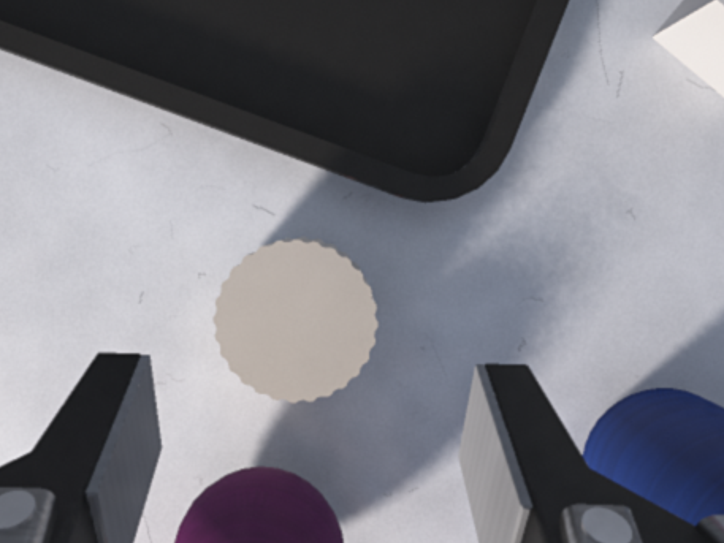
**How far from the camera would you say the cap at pixel (295, 320) is?**
15.1 centimeters.

**Guess how far the spot at pixel (639, 121) is from the lens.**
17.6 centimeters.

**Has the ball at pixel (260, 521) got more than 8 centimeters of space between it and the camera? Answer yes or no.**
Yes.

**how far away is the cylinder at pixel (707, 461) from the camera in this shot**
13.8 centimeters.

**Say the depth of the spot at pixel (472, 535).**
18.4 centimeters.

**how far between the cylinder at pixel (707, 461) and the ball at pixel (260, 521)**
9.5 centimeters.

**What's the 3D distance the spot at pixel (22, 203) to the spot at pixel (472, 535)?**
15.6 centimeters.

